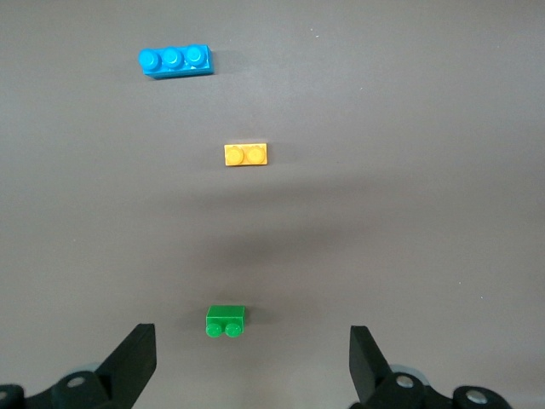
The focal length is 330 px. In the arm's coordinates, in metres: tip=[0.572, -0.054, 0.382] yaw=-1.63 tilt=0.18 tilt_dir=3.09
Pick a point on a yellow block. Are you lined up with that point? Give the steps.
Yellow block: pixel (247, 155)
Spot straight below the gripper: (268, 184)
Offset right in the picture ≈ -0.028 m
Offset up in the picture ≈ 0.051 m
Picture right, in the arm's axes = (cos(yaw), sin(yaw)) = (cos(-1.63), sin(-1.63)) = (-0.059, -0.998)
Picture up, in the arm's axes = (-sin(yaw), cos(yaw)) = (0.998, -0.059)
Move = offset right × picture right + offset up × picture up = -0.028 × (-0.059, -0.998) + 0.051 × (0.998, -0.059) = (0.053, 0.025) m
New position = tip + move = (0.572, -0.054) + (0.053, 0.025) = (0.625, -0.029) m
Length of the move = √(0.053² + 0.025²) = 0.059 m
Lined up (within 0.02 m)? 0.059 ≥ 0.02, so no
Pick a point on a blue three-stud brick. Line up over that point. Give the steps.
Blue three-stud brick: pixel (175, 60)
Spot straight below the gripper: (268, 184)
Offset right in the picture ≈ -0.120 m
Offset up in the picture ≈ 0.182 m
Picture right, in the arm's axes = (cos(yaw), sin(yaw)) = (cos(-1.63), sin(-1.63)) = (-0.059, -0.998)
Picture up, in the arm's axes = (-sin(yaw), cos(yaw)) = (0.998, -0.059)
Move = offset right × picture right + offset up × picture up = -0.120 × (-0.059, -0.998) + 0.182 × (0.998, -0.059) = (0.189, 0.109) m
New position = tip + move = (0.572, -0.054) + (0.189, 0.109) = (0.761, 0.055) m
Length of the move = √(0.189² + 0.109²) = 0.218 m
Lined up to begin with (within 0.02 m)? 0.218 ≥ 0.02, so no
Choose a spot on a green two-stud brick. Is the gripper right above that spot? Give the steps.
Green two-stud brick: pixel (226, 321)
Spot straight below the gripper: (268, 184)
Offset right in the picture ≈ -0.074 m
Offset up in the picture ≈ -0.225 m
Picture right, in the arm's axes = (cos(yaw), sin(yaw)) = (cos(-1.63), sin(-1.63)) = (-0.059, -0.998)
Picture up, in the arm's axes = (-sin(yaw), cos(yaw)) = (0.998, -0.059)
Move = offset right × picture right + offset up × picture up = -0.074 × (-0.059, -0.998) + (-0.225) × (0.998, -0.059) = (-0.220, 0.087) m
New position = tip + move = (0.572, -0.054) + (-0.220, 0.087) = (0.352, 0.033) m
Length of the move = √((-0.220)² + 0.087²) = 0.237 m
Lined up (within 0.02 m)? 0.237 ≥ 0.02, so no
